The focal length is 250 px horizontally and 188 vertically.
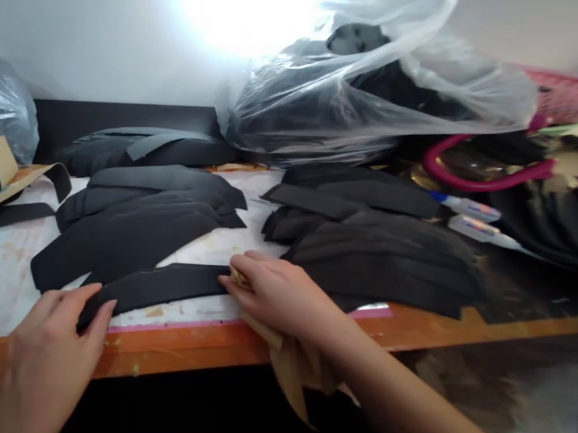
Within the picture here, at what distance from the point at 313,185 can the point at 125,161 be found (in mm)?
285

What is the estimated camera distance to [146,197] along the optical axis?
11.46 inches

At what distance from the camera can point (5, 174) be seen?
23.6 cm

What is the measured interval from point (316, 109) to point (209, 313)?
1.059 feet

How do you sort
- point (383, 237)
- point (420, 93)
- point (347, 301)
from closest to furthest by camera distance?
point (347, 301)
point (383, 237)
point (420, 93)

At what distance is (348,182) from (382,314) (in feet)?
0.738

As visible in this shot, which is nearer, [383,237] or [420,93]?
[383,237]

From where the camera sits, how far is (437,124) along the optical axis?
35.6 centimetres

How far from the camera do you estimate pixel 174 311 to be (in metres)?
0.261

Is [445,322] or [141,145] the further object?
[445,322]

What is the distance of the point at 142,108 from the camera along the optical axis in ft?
1.465

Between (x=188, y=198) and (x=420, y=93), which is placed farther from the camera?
(x=420, y=93)

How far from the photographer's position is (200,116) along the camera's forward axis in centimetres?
50.5

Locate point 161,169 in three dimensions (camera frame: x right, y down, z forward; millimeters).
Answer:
(-175, -89, 327)

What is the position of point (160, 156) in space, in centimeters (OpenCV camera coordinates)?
(-18.9, -12.4, 35.1)

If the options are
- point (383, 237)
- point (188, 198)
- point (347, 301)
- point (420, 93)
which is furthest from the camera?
point (420, 93)

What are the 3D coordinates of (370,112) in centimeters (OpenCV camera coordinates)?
(8.2, -15.1, 32.2)

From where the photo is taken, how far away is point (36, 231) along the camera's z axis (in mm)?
233

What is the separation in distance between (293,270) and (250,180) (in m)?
0.225

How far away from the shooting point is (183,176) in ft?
1.124

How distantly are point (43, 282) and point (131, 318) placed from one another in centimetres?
11.1

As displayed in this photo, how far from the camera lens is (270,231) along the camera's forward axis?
361 millimetres

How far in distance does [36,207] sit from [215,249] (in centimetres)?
25.2
